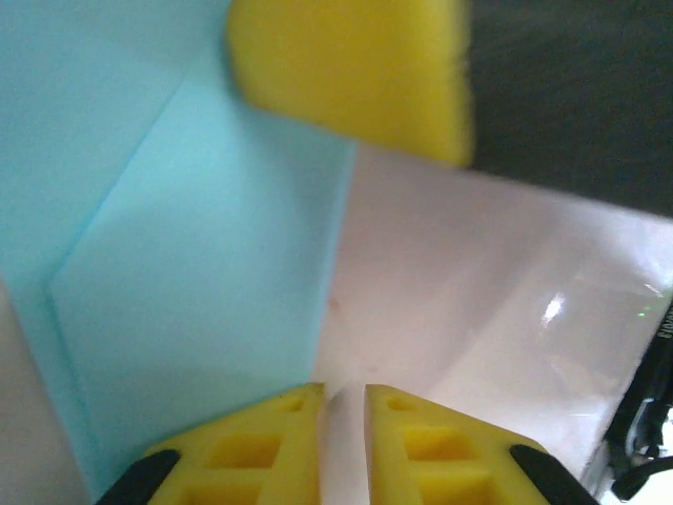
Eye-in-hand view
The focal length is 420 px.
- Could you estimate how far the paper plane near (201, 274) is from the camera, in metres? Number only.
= 0.074
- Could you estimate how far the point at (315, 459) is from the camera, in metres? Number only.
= 0.072
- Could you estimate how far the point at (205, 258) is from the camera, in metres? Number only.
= 0.074
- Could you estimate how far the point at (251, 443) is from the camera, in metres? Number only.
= 0.072
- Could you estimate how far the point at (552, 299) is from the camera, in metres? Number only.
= 0.164
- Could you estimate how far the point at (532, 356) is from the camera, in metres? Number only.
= 0.161
